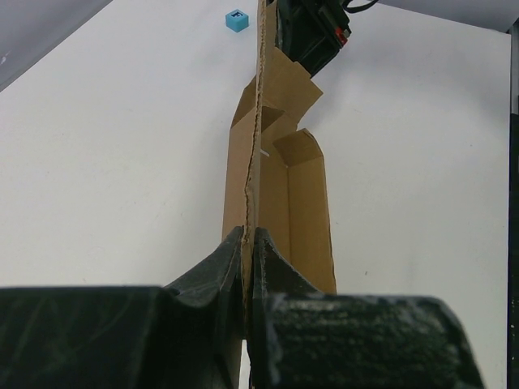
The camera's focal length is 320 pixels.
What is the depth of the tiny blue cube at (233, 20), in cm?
54.3
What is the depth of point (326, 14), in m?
0.33
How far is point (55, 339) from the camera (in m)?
0.03
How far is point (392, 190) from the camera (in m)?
0.39
